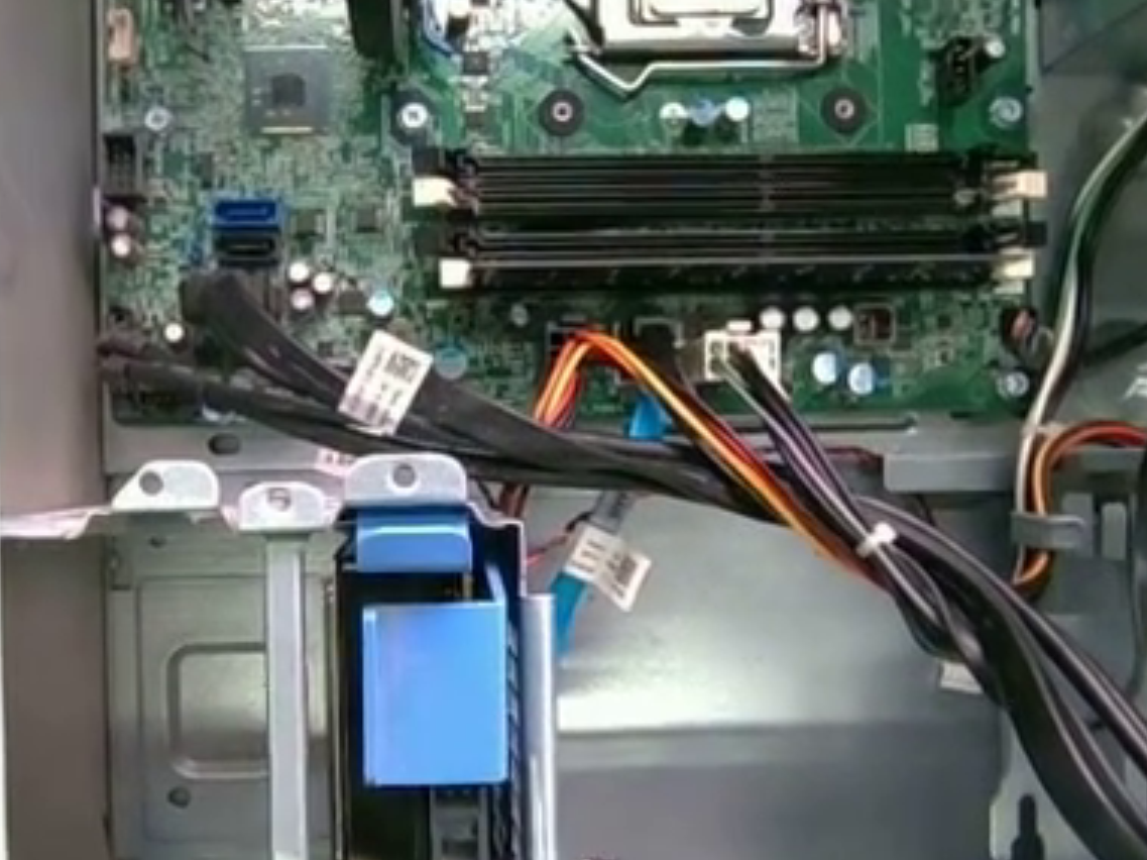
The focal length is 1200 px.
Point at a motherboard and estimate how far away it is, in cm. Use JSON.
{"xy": [506, 40], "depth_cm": 31.3}
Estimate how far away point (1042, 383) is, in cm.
30.8
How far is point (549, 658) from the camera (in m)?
0.18
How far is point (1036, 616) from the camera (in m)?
0.25
